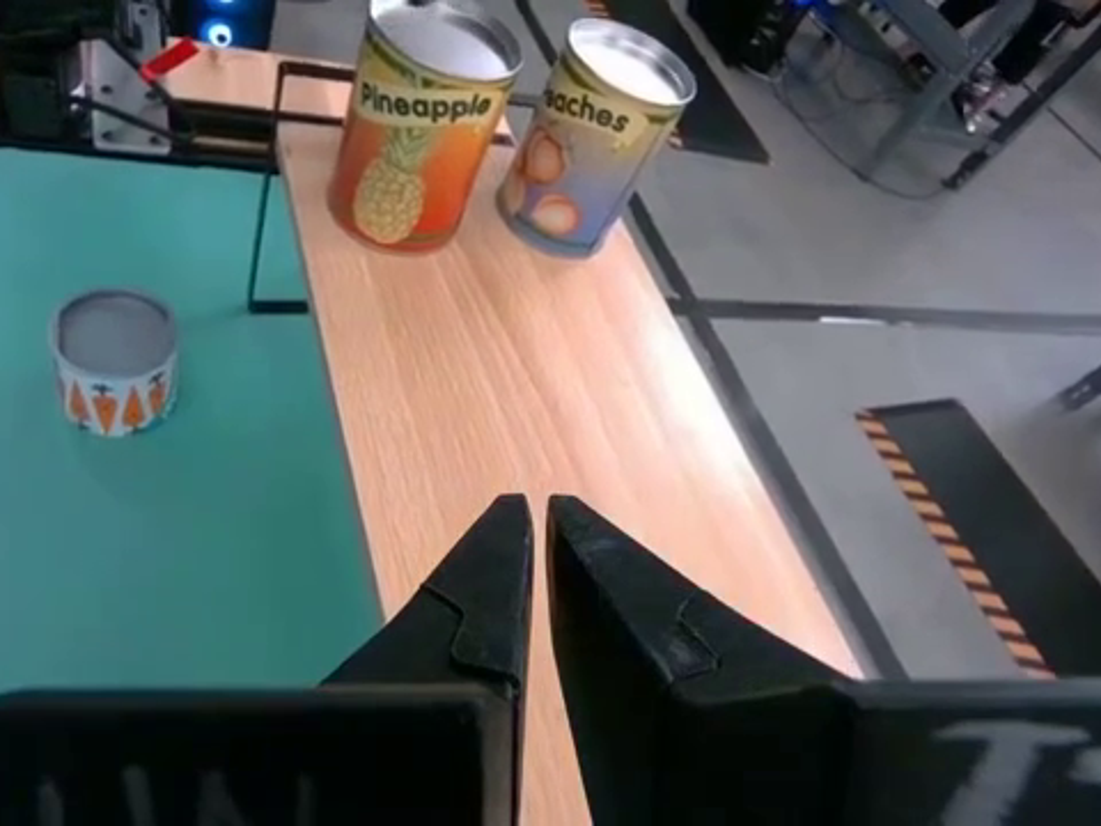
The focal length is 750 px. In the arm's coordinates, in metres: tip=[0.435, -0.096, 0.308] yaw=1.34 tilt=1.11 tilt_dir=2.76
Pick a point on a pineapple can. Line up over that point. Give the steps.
Pineapple can: pixel (420, 125)
Spot straight below the gripper: below the picture
Gap right in the picture ~ -0.018 m
Gap up in the picture ~ 0.236 m
Picture right, in the arm's axes = (cos(yaw), sin(yaw)) = (cos(1.34), sin(1.34)) = (0.229, 0.973)
Picture up, in the arm's axes = (-sin(yaw), cos(yaw)) = (-0.973, 0.229)
Move = gap right * picture right + gap up * picture up = -0.018 * (0.229, 0.973) + 0.236 * (-0.973, 0.229) = (-0.234, 0.037) m
New position = tip + move = (0.435, -0.096) + (-0.234, 0.037) = (0.201, -0.059) m
Distance to move = sqrt((-0.234)**2 + 0.037**2) = 0.237 m
Already lined up (within 0.02 m)? 0.237 >= 0.02, so no
